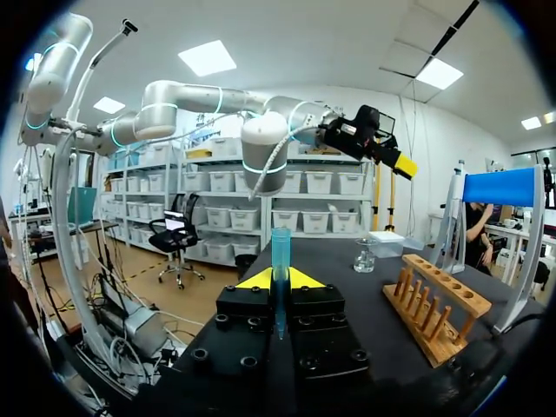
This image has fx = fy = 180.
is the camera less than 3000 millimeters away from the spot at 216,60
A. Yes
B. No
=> A.
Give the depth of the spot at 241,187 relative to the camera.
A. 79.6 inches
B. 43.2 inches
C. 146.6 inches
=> A.
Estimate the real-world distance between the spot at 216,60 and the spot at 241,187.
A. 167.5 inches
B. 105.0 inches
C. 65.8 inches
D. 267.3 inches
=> C.
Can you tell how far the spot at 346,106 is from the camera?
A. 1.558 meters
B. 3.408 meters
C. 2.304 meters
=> C.
